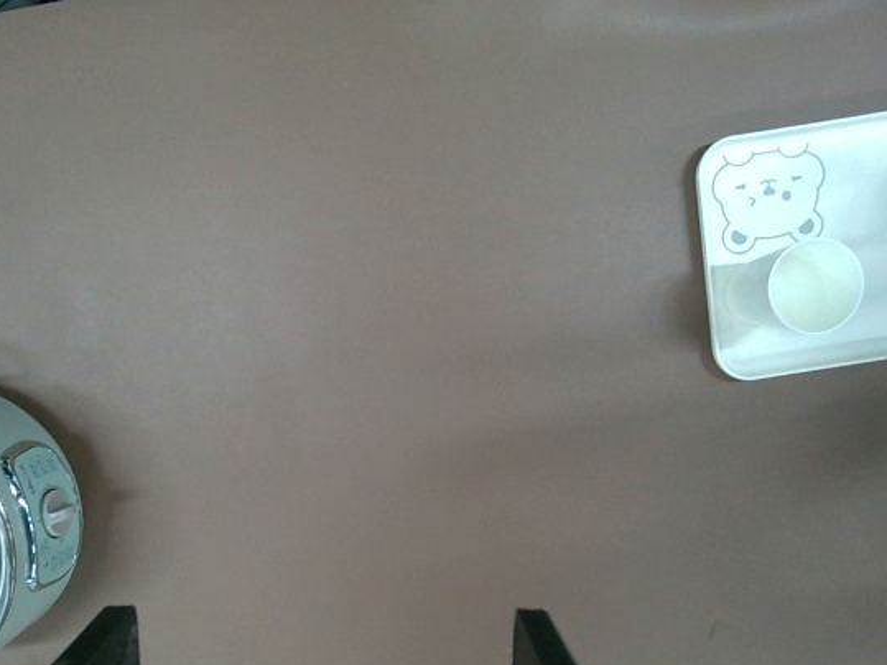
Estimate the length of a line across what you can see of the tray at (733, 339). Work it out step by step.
Physical size: about 22.4 cm
Edges: (788, 127), (812, 371)
Size in the image = sqrt((812 - 788)^2 + (371 - 127)^2) = 245 px
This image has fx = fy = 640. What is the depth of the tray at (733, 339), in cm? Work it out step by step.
Distance from the camera = focal length * physical size / size in the image = 640 * 22.4 / 245 = 58.5 cm
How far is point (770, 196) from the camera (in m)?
0.58
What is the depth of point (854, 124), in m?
0.57
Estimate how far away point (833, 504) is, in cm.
61.2
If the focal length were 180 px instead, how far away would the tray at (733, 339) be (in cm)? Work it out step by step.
Distance from the camera = focal length * physical size / size in the image = 180 * 22.4 / 245 = 16.5 cm
